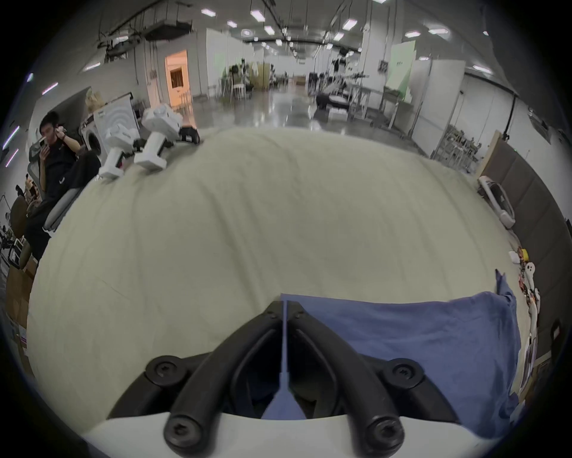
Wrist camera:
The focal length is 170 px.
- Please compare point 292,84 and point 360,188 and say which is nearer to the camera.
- Point 360,188.
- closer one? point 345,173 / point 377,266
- Point 377,266.
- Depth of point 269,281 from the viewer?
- About 18.6 centimetres.
